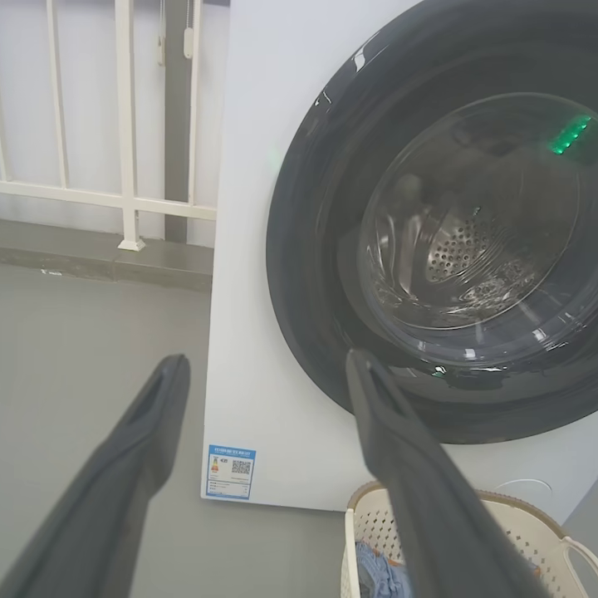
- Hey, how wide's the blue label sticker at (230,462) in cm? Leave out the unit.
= 6.5
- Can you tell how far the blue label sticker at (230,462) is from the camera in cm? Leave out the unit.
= 58.7
